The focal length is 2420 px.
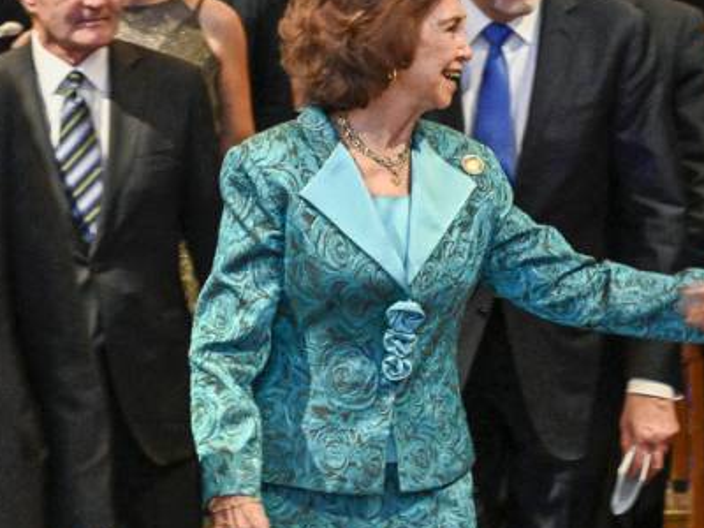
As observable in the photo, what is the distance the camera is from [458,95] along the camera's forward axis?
4.89 meters

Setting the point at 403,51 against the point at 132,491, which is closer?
the point at 403,51

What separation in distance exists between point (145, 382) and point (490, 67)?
3.10 ft

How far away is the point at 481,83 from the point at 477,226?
3.16 ft

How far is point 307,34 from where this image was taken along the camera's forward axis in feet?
12.9

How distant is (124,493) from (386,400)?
1259 mm

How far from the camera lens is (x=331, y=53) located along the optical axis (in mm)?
3906

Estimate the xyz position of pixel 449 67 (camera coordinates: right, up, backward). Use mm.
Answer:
(159, 319, -3927)

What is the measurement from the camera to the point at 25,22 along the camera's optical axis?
642 cm

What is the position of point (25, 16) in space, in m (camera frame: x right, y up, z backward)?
(-0.86, 0.65, -6.44)

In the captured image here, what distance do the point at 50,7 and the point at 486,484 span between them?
1314 millimetres

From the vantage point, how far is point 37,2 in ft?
16.3

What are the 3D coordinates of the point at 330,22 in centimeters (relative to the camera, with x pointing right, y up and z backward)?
(-4, 39, -391)

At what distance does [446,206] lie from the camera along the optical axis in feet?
12.9

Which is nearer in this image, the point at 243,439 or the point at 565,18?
the point at 243,439

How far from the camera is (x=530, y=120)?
15.9ft

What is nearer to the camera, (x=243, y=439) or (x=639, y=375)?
(x=243, y=439)

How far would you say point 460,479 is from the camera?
3.95 metres

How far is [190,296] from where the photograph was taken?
6101mm

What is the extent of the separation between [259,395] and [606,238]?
4.24ft

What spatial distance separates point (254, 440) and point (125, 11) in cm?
227
